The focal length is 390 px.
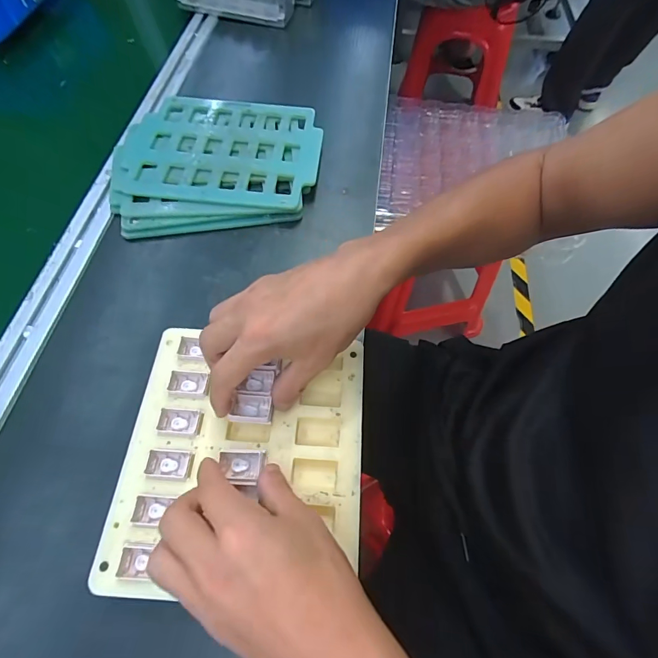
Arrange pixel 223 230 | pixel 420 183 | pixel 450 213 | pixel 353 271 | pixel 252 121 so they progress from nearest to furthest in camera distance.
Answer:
pixel 353 271 < pixel 450 213 < pixel 223 230 < pixel 252 121 < pixel 420 183

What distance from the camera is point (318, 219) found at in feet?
1.475

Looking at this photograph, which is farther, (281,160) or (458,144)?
(458,144)

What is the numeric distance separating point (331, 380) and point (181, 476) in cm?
13.7

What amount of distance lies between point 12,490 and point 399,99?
92.5 centimetres

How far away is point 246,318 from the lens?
0.866 ft

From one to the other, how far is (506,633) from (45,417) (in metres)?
0.424

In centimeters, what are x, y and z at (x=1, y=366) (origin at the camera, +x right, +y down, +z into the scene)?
(-29.9, 3.4, 35.8)

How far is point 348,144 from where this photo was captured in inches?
19.44

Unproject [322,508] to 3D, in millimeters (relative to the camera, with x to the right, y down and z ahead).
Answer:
(-4, 131, 285)

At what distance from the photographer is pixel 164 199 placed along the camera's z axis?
436 millimetres

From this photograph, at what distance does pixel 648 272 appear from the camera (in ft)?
0.774

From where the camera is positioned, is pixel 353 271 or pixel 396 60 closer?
pixel 353 271

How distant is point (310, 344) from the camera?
26.8cm

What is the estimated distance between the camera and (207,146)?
47.5 cm

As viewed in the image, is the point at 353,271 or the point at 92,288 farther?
the point at 92,288

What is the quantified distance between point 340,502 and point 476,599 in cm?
17.3

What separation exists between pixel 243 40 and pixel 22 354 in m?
0.630

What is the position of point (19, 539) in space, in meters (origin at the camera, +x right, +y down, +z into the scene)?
(-0.229, 0.155, 0.291)

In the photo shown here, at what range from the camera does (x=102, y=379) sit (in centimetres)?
35.4

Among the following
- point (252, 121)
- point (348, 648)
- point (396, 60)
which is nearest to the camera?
point (348, 648)

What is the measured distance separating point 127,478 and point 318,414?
0.490ft

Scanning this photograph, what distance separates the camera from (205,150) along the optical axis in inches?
18.64
